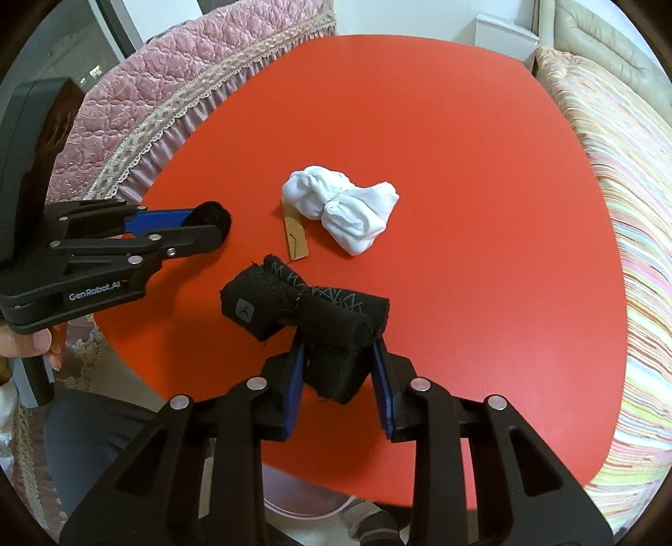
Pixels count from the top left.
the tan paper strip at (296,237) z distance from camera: 17.8 centimeters.
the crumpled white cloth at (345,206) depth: 14.8 centimeters.
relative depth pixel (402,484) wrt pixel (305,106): -16.2 centimeters.
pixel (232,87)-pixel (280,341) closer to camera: Pixel (280,341).
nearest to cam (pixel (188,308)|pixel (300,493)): Pixel (300,493).
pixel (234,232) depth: 19.5 centimeters.
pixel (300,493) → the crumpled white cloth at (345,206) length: 17.3 centimeters.
